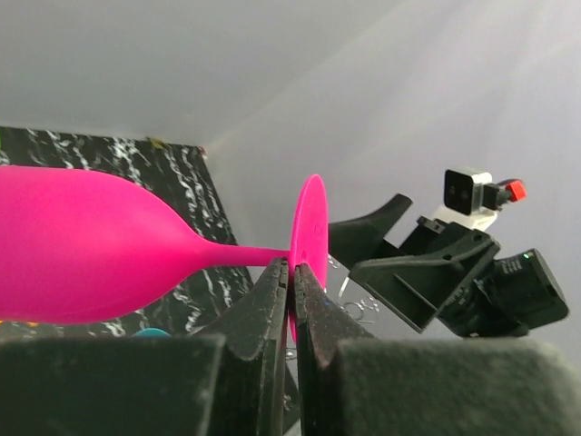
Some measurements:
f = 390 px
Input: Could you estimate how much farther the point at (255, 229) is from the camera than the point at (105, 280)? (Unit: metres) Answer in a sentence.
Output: Relative to the point at (105, 280), the point at (255, 229) is further back by 0.892 m.
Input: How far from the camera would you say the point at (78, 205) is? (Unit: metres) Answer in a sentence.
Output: The camera sees the point at (78, 205) at a depth of 0.132 m.
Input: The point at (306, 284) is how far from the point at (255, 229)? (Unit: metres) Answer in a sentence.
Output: In the real scene, the point at (255, 229) and the point at (306, 284) are separated by 0.915 m, point to point.
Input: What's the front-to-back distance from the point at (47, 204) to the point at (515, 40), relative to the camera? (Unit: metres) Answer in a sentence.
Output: The range offset of the point at (515, 40) beyond the point at (47, 204) is 0.544 m.
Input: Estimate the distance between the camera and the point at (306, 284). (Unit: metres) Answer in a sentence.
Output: Relative to the camera, the point at (306, 284) sits at a depth of 0.113 m.
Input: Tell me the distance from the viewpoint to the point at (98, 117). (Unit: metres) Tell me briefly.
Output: The point at (98, 117) is at a depth of 0.772 m.
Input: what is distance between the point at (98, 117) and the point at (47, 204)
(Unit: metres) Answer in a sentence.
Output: The point at (98, 117) and the point at (47, 204) are 0.732 m apart.
